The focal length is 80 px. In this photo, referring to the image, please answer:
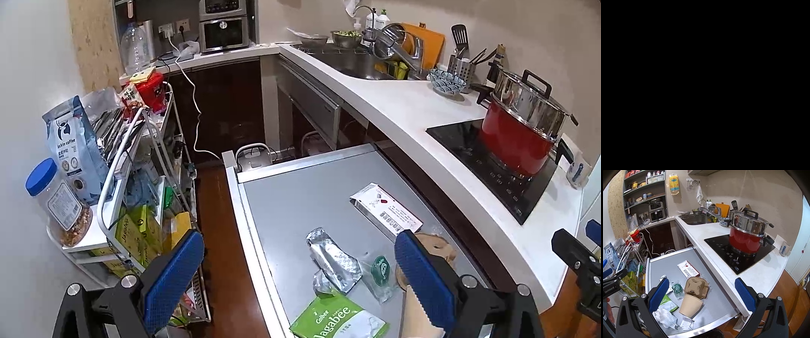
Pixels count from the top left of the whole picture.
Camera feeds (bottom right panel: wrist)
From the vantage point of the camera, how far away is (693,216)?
1.14m

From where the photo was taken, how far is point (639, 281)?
0.73m

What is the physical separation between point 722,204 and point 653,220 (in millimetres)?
1073

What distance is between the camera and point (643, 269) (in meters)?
0.82

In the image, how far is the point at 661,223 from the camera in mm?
1150

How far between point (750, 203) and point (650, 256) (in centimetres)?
175.1

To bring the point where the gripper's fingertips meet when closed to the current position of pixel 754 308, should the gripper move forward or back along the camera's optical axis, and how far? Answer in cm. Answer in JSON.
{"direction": "back", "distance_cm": 7.6}

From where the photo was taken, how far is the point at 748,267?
305mm

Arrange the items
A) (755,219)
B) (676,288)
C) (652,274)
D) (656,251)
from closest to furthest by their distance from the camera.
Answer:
(755,219), (676,288), (652,274), (656,251)

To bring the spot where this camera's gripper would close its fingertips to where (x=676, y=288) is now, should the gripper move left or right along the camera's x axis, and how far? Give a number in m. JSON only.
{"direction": "left", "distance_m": 0.121}

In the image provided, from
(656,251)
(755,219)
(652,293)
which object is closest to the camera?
(652,293)

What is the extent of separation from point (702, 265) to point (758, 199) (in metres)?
0.79

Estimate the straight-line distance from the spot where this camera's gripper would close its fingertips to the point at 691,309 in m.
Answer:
0.20

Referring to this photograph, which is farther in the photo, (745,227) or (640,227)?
(640,227)

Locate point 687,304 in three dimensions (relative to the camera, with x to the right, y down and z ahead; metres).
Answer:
(-0.057, 0.180, 0.259)

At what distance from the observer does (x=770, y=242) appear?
253mm

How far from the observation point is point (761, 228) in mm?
265

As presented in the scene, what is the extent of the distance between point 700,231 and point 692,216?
71.2 centimetres

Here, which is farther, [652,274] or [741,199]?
[741,199]

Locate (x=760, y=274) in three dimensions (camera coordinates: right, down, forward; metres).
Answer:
(0.250, 0.077, 0.274)

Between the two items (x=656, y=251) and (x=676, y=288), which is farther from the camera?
(x=656, y=251)

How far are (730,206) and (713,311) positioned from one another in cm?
108.8

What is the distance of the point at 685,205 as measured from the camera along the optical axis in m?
1.14

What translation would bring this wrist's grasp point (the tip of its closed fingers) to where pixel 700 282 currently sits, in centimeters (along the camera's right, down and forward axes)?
(-0.9, 7.2, 19.6)

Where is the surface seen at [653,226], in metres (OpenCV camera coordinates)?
(-0.838, -0.519, 1.096)

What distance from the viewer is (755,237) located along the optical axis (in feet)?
0.96

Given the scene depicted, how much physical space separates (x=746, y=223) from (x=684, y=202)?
1.23 metres
